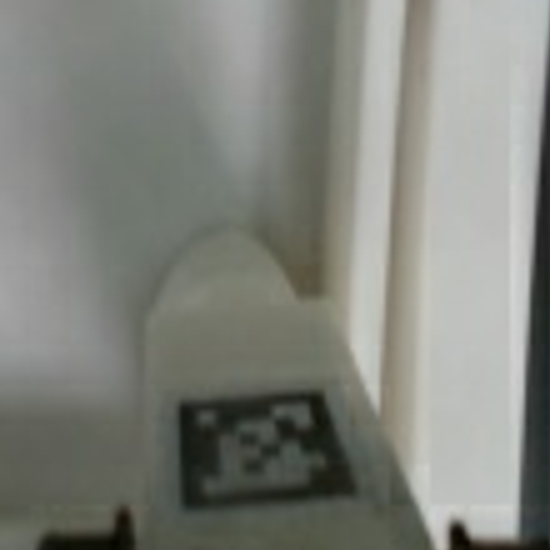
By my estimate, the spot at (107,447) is 6.6 inches from the camera.
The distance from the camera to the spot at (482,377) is 5.8 inches.
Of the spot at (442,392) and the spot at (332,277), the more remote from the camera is the spot at (332,277).
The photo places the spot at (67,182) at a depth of 6.4 inches.
